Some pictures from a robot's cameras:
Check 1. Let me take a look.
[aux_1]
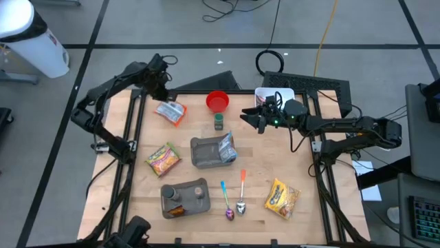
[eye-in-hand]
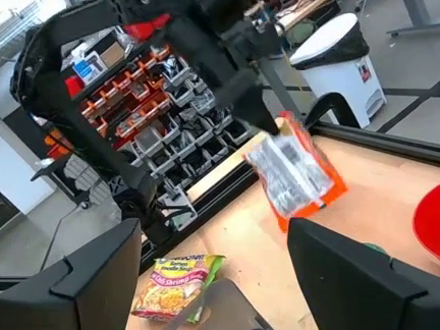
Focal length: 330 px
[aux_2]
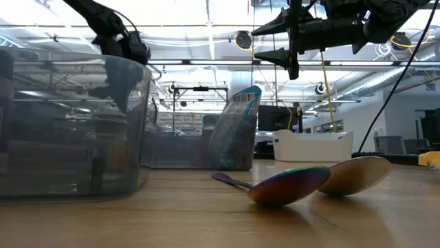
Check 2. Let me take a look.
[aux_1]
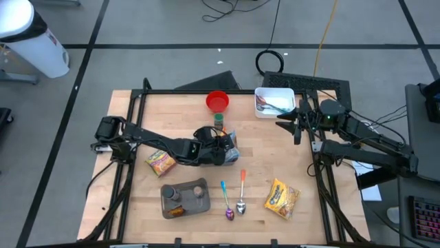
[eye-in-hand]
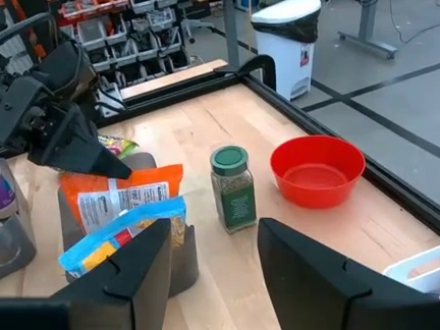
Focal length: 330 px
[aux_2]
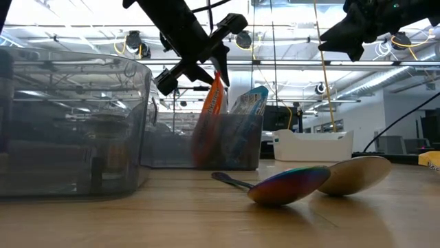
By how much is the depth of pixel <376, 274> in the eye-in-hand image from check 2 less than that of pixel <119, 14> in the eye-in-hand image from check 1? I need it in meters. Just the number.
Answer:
0.36
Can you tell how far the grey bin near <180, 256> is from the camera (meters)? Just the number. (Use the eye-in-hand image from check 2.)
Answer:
0.34
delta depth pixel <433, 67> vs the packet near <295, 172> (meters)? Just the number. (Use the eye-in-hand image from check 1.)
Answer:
1.83
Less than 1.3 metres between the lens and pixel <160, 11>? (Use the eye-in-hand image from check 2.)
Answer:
No
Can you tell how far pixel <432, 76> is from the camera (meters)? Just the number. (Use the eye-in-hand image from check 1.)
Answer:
2.22
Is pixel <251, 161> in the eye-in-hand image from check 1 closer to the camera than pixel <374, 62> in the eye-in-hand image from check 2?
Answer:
Yes
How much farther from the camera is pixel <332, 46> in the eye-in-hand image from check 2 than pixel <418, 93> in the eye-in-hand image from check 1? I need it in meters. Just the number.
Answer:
1.03
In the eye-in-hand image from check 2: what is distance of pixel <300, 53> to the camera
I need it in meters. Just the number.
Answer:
2.24
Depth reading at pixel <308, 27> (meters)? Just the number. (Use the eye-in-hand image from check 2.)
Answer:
2.15
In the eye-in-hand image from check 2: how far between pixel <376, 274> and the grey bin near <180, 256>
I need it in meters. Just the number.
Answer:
0.29
